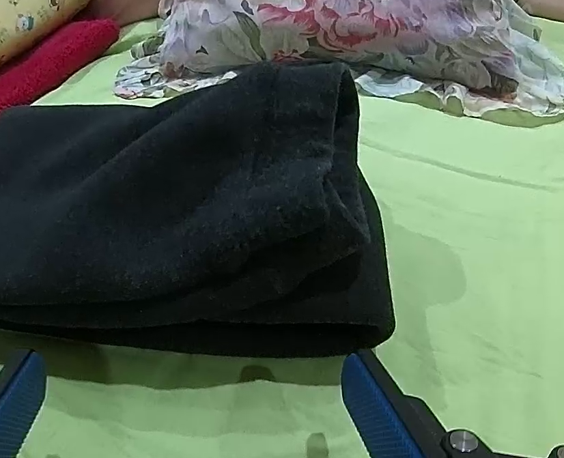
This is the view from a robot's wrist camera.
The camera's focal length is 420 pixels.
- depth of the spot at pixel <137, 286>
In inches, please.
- Approximately 5.4 inches.
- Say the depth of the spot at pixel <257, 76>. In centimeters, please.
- Approximately 16.2 centimeters.
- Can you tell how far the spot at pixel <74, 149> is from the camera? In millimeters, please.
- Approximately 193 millimeters.
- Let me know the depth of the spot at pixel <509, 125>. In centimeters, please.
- Approximately 28.6 centimeters.
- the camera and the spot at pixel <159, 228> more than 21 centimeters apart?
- No.
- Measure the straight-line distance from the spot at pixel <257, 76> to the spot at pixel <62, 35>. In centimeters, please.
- Approximately 50.9 centimeters.
